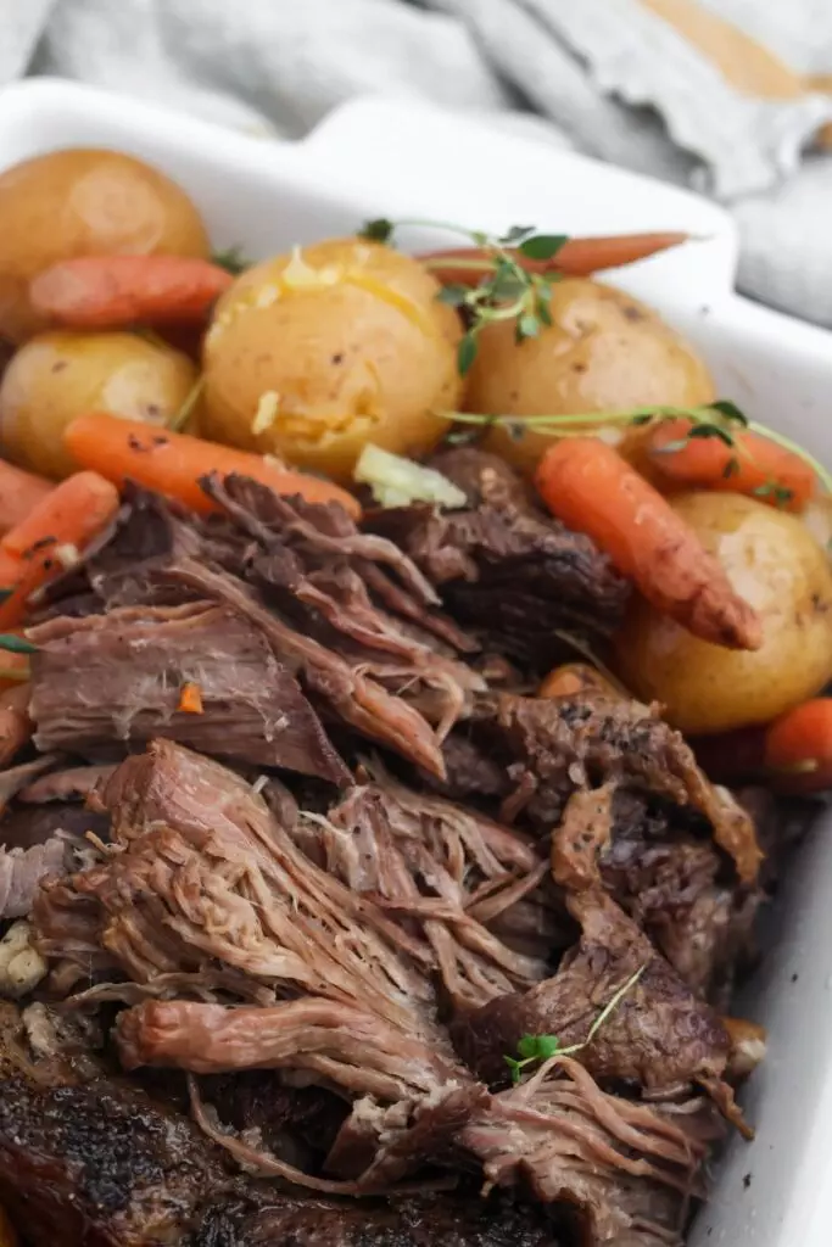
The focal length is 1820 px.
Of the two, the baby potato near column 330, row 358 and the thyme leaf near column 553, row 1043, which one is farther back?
The baby potato

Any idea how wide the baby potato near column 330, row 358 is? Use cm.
4.7 centimetres

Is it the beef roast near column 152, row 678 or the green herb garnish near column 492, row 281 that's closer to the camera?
The beef roast

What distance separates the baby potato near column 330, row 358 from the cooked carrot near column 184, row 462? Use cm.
3.6 centimetres

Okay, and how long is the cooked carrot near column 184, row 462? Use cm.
5.9 centimetres

